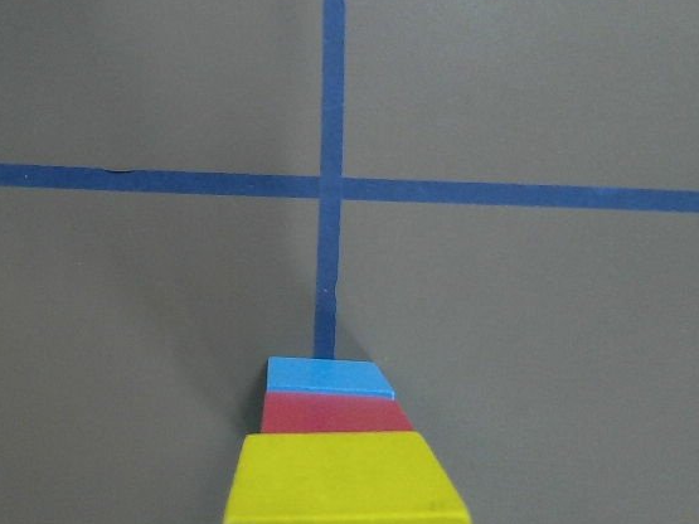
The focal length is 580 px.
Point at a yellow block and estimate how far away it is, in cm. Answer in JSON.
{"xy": [323, 490], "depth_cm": 13.7}
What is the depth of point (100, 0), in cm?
26.0
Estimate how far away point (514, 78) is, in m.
0.265
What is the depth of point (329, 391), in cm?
22.5
